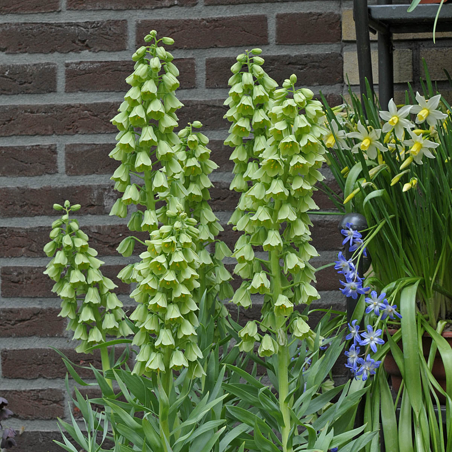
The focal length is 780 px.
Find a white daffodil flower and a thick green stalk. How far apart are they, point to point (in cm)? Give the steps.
White daffodil flower: at (396, 119), depth ~ 99.4 cm
Thick green stalk: at (167, 391), depth ~ 92.2 cm
Gap in the image plane ~ 43.6 cm
Depth gap = 99.4 - 92.2 = 7.2 cm
Distance = sqrt(gap in the image plane**2 + depth gap**2) = sqrt(43.6**2 + 7.2**2) = 44.2 cm
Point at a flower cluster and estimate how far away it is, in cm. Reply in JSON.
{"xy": [272, 193], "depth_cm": 90.8}
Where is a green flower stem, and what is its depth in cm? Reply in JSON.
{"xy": [103, 348], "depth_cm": 105.5}
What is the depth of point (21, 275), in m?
1.36
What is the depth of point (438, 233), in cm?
102.1
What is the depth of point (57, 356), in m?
1.36
